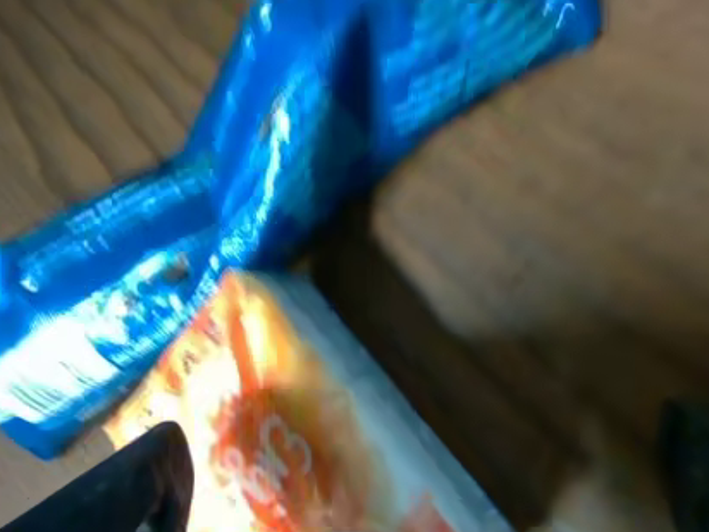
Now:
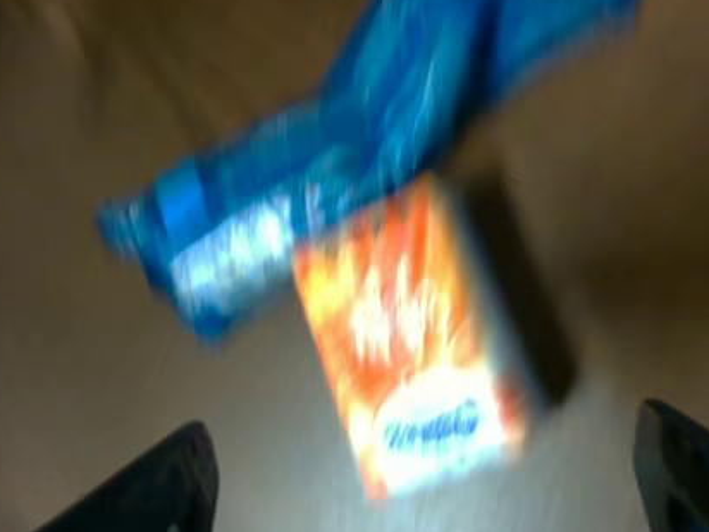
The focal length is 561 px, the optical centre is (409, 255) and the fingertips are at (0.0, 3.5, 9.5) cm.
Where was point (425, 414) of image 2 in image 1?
out of view
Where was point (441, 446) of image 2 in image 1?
out of view
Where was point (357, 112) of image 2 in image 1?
[203, 195]
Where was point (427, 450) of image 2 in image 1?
out of view
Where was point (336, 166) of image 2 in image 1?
[160, 273]
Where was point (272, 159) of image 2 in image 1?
[88, 257]
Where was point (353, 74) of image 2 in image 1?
[212, 141]
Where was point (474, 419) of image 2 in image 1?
out of view
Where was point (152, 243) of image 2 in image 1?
out of view
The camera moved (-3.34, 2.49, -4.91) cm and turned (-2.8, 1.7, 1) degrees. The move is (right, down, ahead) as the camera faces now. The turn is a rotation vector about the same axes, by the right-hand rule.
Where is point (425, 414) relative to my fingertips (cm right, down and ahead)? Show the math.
In image 1: out of view, so can't triangulate
Depth ~ 13.9 cm
Right of the camera = (x - centre x) * depth / focal length = (425 - 409) * 13.9 / 561 = 0.4 cm
Down from the camera = (y - centre y) * depth / focal length = (414 - 255) * 13.9 / 561 = 3.9 cm
Offset = (right, down, depth) - fingertips = (0.4, 3.9, 13.9) - (0.0, 3.5, 9.5) = (0.4, 0.4, 4.4) cm
Between the fingers? no
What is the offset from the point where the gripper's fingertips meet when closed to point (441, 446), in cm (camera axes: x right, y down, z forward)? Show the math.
In image 1: out of view, so can't triangulate
Depth ~ 13.8 cm
Right of the camera = (x - centre x) * depth / focal length = (441 - 409) * 13.8 / 561 = 0.8 cm
Down from the camera = (y - centre y) * depth / focal length = (446 - 255) * 13.8 / 561 = 4.7 cm
Offset = (right, down, depth) - fingertips = (0.8, 4.7, 13.8) - (0.0, 3.5, 9.5) = (0.8, 1.2, 4.3) cm
Between the fingers? no
